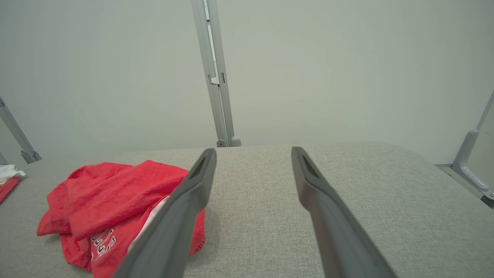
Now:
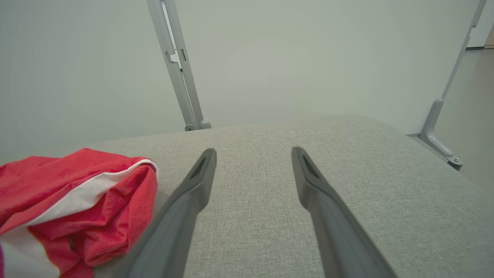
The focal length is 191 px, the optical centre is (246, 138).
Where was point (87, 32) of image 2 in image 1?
[143, 55]
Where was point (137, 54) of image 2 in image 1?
[182, 75]
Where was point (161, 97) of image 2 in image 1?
[199, 113]
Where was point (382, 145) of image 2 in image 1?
[413, 176]
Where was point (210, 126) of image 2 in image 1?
[239, 142]
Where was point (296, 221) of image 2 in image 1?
hidden
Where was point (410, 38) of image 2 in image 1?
[443, 69]
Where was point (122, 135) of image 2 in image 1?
[160, 145]
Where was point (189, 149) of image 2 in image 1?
[229, 165]
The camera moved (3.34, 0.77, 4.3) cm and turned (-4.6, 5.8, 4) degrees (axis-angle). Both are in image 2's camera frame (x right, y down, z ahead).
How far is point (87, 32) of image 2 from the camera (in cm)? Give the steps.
Match in image 1: (143, 55)
Lens distortion: too large to triangulate
Depth by eye ≈ 56.0 cm
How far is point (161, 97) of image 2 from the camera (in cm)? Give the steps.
Match in image 1: (199, 113)
Lens distortion: small
With the camera's turn undone = (199, 113) rotated by (4.6, -5.8, -4) degrees = (175, 100)
Disparity in x = 175 - 161 = 14 px
Pixels from centre = 175 - 246 = -71 px
Depth = (focal length × move right - pixels from centre × move ahead) / disparity = (191 × 3.34 - (-71) × 4.3) / 14 = (637.94 - (-305.3)) / 14 = 943.24 / 14 = 67.4 cm
